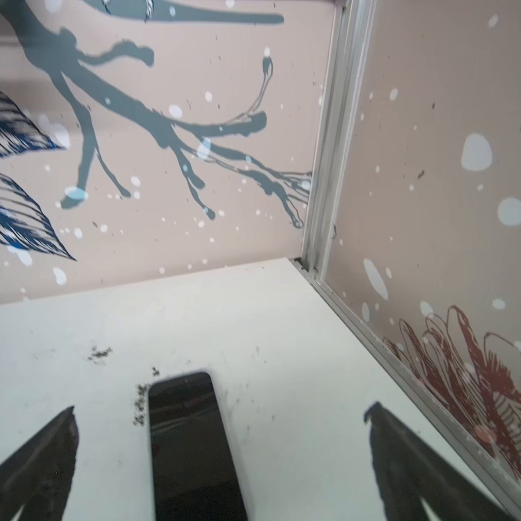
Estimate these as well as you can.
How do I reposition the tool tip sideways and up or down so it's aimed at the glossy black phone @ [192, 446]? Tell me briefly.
3.0 cm left and 18.2 cm down.

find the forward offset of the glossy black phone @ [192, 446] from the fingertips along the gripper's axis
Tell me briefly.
I'd say 10.9 cm.

